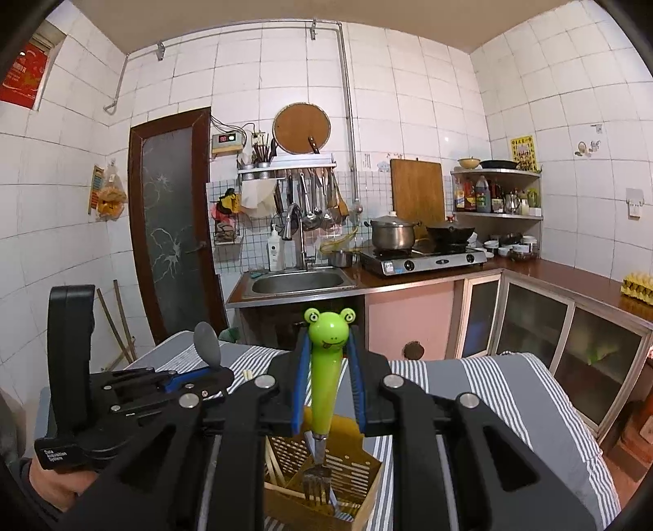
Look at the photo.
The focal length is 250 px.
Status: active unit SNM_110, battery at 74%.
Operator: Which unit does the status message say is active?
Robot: SNM_110
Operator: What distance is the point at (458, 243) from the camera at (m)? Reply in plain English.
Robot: In this image, the depth of the point at (458, 243) is roughly 1.36 metres.
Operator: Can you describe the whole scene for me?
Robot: This is a kitchen with white tiled walls, a metal sink, a stove with a pot on it, and a brown countertop above glass-fronted cabinets. In the foreground, black gripper jaws are at a utensil with a green animal-shaped handle, above a basket on a striped cloth. Pans, a cutting board and other kitchen items are along the back wall and on corner shelves.
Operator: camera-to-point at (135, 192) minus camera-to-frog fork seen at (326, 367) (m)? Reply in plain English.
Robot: Relative to the frog fork seen at (326, 367), the point at (135, 192) is further back by 1.19 metres.
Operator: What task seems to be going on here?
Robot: The gripper seems to be putting a green-handled fork into a utensil basket or taking it out.
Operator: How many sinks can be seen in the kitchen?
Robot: One sink
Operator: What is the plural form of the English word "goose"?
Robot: Geese
